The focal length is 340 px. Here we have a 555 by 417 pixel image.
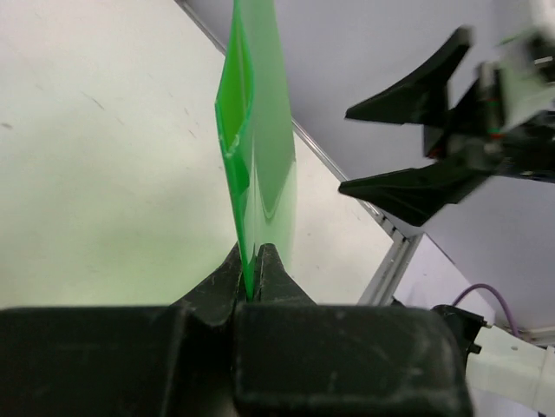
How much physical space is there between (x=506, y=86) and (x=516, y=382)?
1.058 feet

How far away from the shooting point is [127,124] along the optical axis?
1.618 feet

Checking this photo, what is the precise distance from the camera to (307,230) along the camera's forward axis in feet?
1.836

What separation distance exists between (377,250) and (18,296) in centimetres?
52.7

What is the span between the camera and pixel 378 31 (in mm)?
555

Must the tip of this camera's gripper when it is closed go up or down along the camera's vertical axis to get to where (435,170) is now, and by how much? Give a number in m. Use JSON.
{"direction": "up", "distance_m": 0.048}

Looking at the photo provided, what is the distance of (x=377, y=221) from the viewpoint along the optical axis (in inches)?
25.80

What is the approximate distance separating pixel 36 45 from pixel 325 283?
1.801ft

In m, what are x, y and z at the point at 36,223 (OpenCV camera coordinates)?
(-0.264, 0.013, 0.380)

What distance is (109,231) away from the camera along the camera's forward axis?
0.413 m

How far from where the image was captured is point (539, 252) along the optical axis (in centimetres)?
59.6

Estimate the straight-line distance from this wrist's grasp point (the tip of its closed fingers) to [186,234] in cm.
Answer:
32.8

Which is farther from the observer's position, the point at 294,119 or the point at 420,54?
the point at 294,119

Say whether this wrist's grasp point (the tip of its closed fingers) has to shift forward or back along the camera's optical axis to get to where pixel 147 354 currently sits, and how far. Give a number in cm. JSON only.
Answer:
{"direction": "back", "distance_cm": 11.2}

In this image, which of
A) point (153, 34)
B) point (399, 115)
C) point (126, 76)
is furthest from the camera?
point (153, 34)

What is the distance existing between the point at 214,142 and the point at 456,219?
0.477 metres

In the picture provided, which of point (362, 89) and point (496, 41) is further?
point (362, 89)

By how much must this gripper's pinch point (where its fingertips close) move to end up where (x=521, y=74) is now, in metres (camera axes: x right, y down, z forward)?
(0.166, -0.104, 0.066)

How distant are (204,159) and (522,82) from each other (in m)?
0.410

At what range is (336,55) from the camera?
0.613 m

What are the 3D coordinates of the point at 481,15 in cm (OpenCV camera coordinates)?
(29.5, -27.4, 47.1)

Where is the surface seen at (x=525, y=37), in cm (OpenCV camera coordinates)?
(15.4, -10.5, 20.4)

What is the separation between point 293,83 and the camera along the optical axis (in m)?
0.689

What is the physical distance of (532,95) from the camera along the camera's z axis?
0.218m

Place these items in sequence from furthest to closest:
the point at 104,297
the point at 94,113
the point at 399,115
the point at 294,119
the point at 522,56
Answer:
the point at 294,119 → the point at 94,113 → the point at 104,297 → the point at 399,115 → the point at 522,56

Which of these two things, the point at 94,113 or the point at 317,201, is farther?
the point at 317,201

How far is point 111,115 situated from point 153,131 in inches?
2.39
